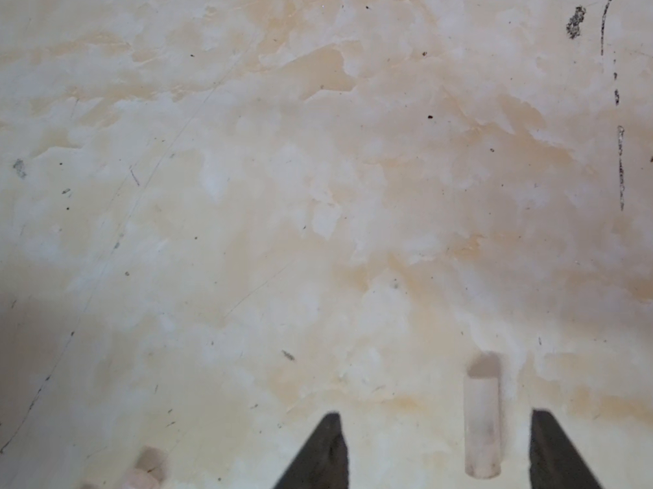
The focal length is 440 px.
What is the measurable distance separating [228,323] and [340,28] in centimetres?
16.0

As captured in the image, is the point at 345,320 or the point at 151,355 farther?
the point at 151,355

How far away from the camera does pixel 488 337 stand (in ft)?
0.64

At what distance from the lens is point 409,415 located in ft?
0.66

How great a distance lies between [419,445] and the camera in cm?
19.8

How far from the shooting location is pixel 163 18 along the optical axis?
0.28m

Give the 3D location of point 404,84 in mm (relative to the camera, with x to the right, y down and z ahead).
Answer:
(43, -82, 230)

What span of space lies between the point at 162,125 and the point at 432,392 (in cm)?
19.6

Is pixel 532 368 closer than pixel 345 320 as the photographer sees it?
Yes

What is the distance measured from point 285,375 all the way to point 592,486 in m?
0.17

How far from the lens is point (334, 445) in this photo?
9.1 cm

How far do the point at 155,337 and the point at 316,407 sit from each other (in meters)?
0.09

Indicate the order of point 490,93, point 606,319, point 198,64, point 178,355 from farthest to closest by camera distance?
point 198,64 → point 178,355 → point 490,93 → point 606,319

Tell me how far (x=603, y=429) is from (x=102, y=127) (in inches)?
11.58

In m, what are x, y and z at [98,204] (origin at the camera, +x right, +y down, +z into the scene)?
(-0.114, -0.021, 0.266)

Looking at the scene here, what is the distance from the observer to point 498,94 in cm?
21.3

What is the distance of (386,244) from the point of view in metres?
0.22

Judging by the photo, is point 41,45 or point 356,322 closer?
point 356,322

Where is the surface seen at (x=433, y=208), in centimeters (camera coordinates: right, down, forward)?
(5.5, -1.7, 21.4)

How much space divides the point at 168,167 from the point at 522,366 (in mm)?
205

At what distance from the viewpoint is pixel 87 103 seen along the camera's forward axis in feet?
0.92

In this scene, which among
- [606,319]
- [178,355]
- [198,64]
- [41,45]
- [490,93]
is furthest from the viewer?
[41,45]

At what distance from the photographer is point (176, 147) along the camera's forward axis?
260 mm
